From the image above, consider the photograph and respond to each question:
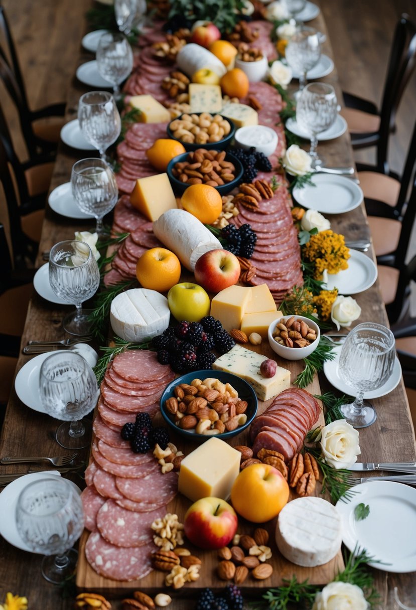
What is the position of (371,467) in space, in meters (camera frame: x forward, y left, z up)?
(1.75, -0.44, -0.44)

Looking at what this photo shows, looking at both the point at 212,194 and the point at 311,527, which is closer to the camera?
the point at 311,527

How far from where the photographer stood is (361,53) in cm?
615

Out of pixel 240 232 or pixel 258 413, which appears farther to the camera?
pixel 240 232

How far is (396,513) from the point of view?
1.64m

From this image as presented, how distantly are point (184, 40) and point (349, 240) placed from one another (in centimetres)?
166

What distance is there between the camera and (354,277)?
7.84 feet

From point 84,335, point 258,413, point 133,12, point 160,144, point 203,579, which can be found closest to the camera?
point 203,579

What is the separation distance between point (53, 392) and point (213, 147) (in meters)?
1.44

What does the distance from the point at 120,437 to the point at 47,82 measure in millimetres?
4756

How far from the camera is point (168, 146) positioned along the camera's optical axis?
2.62m

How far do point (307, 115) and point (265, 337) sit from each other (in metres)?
1.20

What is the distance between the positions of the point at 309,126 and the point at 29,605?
2139mm

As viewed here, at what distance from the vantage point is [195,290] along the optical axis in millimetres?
2014

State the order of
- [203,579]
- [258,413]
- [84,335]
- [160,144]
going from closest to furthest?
[203,579] < [258,413] < [84,335] < [160,144]

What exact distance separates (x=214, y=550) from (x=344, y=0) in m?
6.72

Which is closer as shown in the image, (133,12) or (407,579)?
(407,579)

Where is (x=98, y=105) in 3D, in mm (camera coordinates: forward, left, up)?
(2572, 437, 793)

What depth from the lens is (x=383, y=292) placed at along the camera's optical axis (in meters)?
2.93

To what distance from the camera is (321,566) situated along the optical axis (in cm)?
148

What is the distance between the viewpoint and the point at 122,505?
1.56 m

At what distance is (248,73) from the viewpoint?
10.8ft

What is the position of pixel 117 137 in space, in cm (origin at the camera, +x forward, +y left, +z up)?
(287, 40, 74)
